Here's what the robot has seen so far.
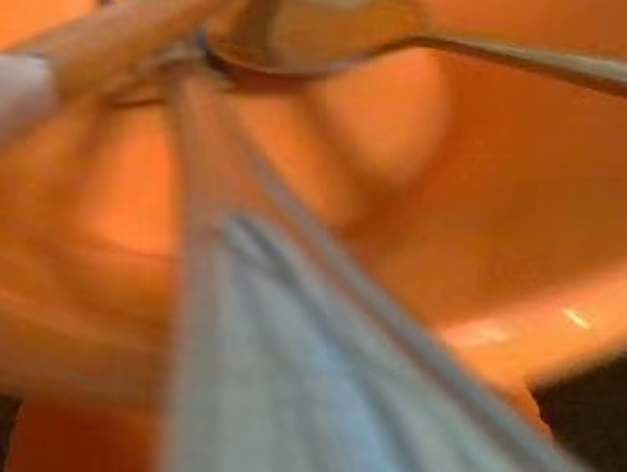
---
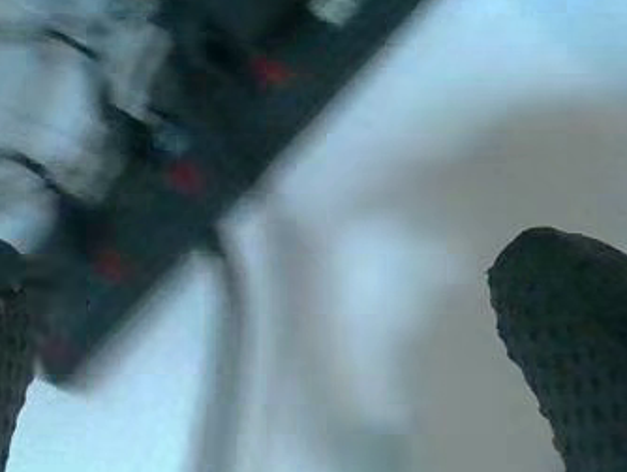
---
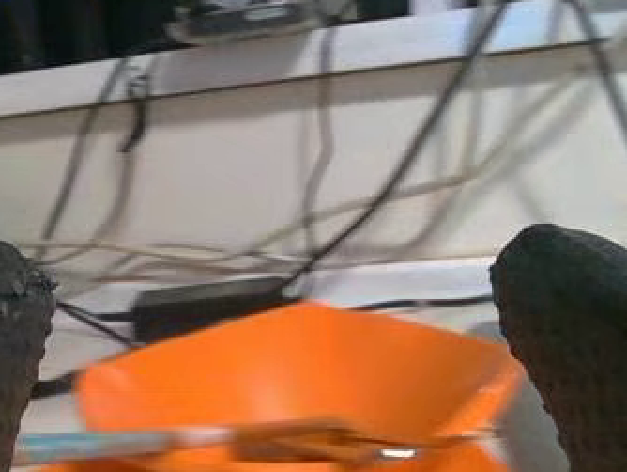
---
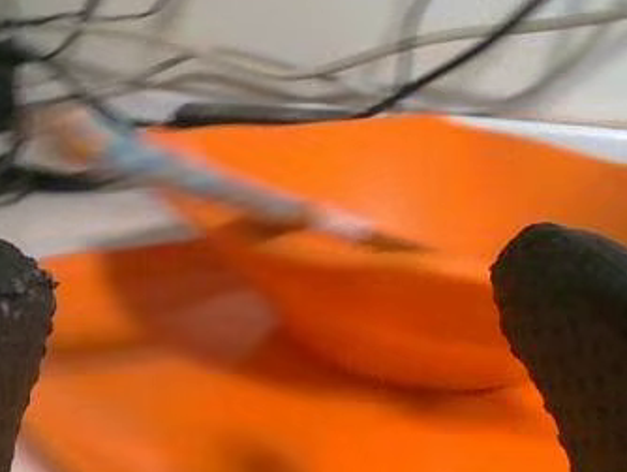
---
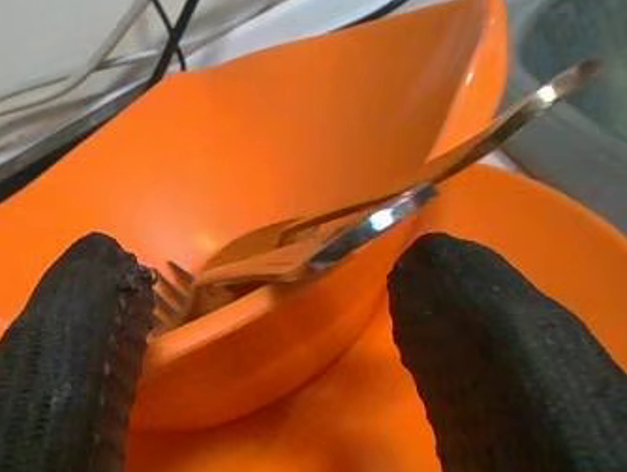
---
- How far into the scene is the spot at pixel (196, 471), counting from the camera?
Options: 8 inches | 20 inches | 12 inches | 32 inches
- 8 inches
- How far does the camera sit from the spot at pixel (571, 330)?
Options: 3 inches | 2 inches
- 3 inches
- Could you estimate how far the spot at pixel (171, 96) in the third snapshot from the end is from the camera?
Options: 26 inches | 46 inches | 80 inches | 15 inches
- 26 inches
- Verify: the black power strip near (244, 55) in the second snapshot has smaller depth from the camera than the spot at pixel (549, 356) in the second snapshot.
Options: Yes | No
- No
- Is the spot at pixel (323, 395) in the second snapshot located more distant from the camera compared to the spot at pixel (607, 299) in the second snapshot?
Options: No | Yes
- Yes
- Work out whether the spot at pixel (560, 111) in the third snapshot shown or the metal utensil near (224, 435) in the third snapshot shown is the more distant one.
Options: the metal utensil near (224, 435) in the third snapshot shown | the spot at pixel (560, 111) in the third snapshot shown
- the spot at pixel (560, 111) in the third snapshot shown
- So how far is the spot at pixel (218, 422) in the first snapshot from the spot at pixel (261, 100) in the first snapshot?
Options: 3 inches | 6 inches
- 3 inches
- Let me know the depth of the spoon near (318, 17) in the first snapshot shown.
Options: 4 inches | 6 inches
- 6 inches
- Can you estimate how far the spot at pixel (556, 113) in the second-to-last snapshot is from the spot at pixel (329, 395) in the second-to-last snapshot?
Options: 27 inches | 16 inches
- 16 inches
